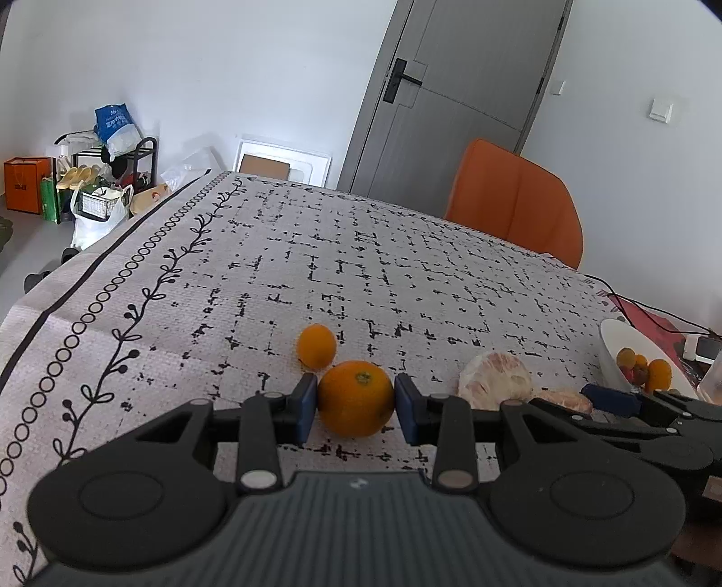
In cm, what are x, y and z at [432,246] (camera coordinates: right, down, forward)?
(9.0, -6.8, 39.9)

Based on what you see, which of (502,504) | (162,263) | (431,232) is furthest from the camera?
(431,232)

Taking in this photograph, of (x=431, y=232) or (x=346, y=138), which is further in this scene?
(x=346, y=138)

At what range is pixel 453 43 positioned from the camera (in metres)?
1.232

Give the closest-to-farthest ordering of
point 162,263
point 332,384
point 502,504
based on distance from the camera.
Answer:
point 502,504
point 332,384
point 162,263

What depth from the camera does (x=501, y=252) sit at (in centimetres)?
48.1

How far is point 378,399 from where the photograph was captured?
13.1 centimetres

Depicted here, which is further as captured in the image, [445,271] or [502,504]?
[445,271]

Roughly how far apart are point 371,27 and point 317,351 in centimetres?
165.3

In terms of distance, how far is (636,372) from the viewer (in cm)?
27.6

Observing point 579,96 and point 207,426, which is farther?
point 579,96

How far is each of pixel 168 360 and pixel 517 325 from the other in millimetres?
300

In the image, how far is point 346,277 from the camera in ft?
0.924

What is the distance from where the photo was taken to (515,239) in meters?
0.821

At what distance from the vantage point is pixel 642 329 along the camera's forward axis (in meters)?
0.477

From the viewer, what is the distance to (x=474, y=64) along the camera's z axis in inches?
51.10

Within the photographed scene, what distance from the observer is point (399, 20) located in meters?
1.159

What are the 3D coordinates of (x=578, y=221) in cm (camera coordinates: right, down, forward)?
(62.7, -22.8, 78.8)

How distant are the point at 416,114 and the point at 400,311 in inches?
60.45

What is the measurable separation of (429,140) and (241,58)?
1032 mm

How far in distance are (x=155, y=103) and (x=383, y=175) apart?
1.289 m

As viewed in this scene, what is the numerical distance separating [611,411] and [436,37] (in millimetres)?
1705

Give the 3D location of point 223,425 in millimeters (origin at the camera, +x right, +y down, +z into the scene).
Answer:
(-40, 36, 89)
